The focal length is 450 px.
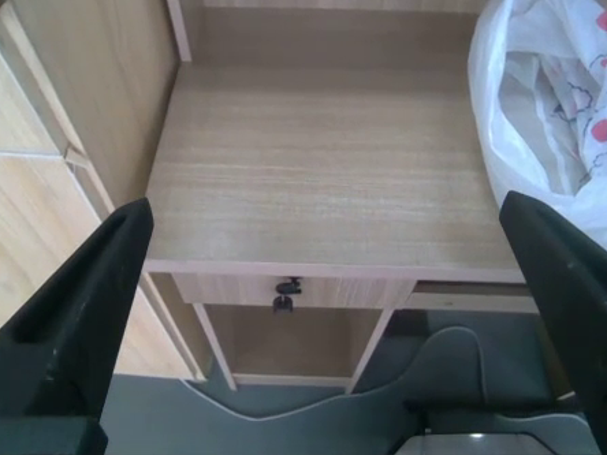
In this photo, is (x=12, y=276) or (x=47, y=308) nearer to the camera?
(x=47, y=308)

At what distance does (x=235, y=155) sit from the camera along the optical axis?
0.545 meters

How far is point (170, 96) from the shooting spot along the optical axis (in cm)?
62.7

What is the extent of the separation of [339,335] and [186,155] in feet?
2.033

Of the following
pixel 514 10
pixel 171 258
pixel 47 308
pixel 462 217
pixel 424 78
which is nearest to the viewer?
pixel 47 308

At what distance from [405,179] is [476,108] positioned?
106 mm

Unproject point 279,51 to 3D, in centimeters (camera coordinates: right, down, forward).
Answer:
(-3.7, -25.5, 66.3)

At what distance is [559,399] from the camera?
1.079 metres

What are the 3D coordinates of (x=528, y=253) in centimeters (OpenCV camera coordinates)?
(5.7, 0.7, 11.9)

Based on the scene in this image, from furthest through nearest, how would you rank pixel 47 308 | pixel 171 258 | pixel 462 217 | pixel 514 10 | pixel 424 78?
pixel 424 78, pixel 514 10, pixel 462 217, pixel 171 258, pixel 47 308

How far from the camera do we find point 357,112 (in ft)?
1.954

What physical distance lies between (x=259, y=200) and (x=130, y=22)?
238 millimetres

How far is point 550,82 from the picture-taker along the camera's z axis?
0.621 m

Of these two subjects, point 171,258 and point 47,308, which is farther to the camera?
point 171,258

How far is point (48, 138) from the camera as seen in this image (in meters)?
0.375

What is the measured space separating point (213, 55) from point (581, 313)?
0.640 meters

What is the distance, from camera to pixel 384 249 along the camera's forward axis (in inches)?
18.93

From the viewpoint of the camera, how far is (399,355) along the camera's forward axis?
112.5cm

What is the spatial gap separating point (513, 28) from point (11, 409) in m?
0.687

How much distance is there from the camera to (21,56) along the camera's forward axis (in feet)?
1.067

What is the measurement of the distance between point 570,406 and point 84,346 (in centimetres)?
126.2

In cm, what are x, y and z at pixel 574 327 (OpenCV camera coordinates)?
(5.7, 2.1, 10.0)

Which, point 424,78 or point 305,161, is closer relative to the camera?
point 305,161
